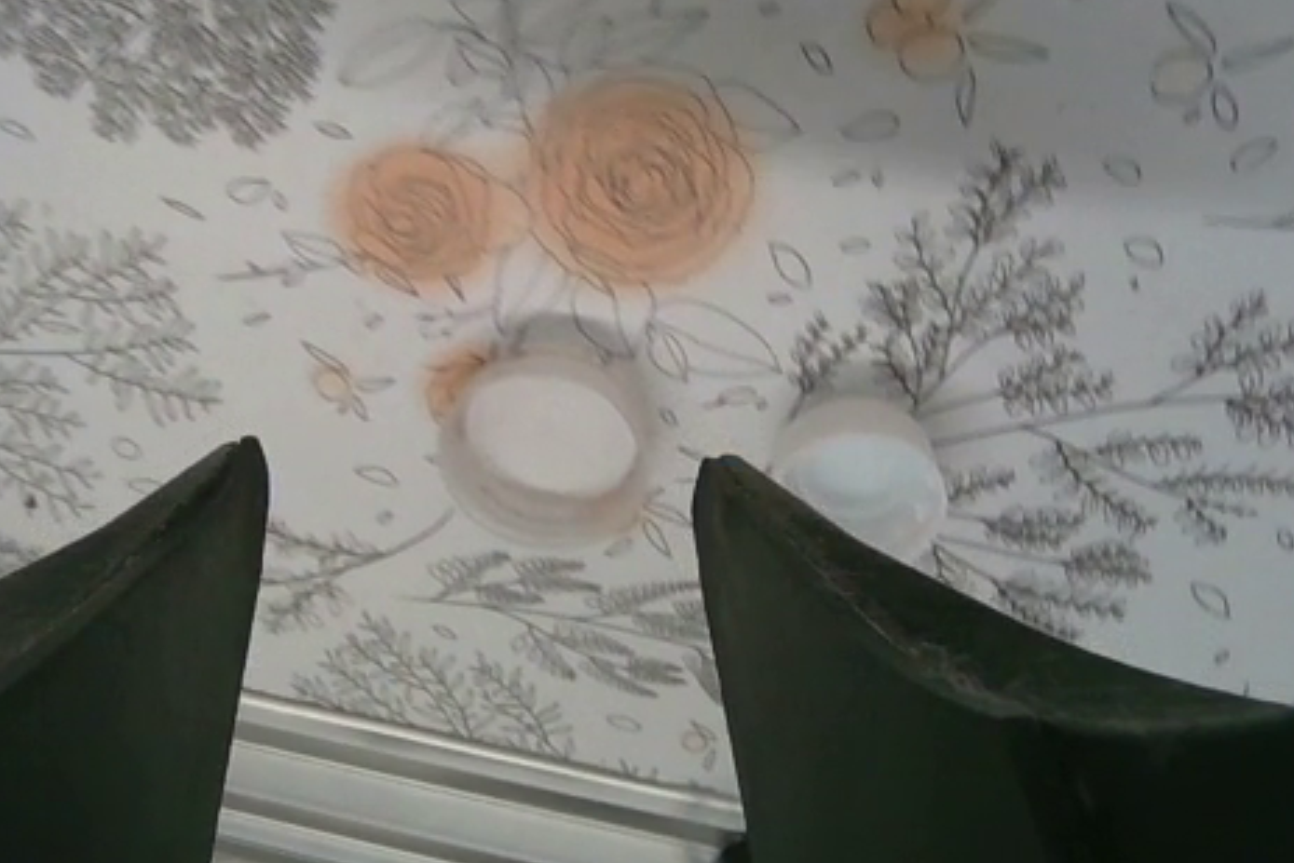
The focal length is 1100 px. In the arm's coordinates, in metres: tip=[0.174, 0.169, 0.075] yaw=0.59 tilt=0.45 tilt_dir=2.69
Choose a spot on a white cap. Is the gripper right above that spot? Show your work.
White cap: pixel (549, 431)
Going straight down, the gripper lands at: (566, 273)
Error right in the picture ≈ 0.000 m
Error up in the picture ≈ -0.029 m
Picture right, in the arm's axes = (cos(yaw), sin(yaw)) = (cos(0.59), sin(0.59)) = (0.831, 0.556)
Picture up, in the arm's axes = (-sin(yaw), cos(yaw)) = (-0.556, 0.831)
Move = error right × picture right + error up × picture up = 0.000 × (0.831, 0.556) + (-0.029) × (-0.556, 0.831) = (0.016, -0.024) m
Goal = tip + move = (0.174, 0.169) + (0.016, -0.024) = (0.190, 0.145) m
Distance to move = √(0.016² + (-0.024)²) = 0.029 m
Lined up (within 0.02 m)? 0.029 ≥ 0.02, so no
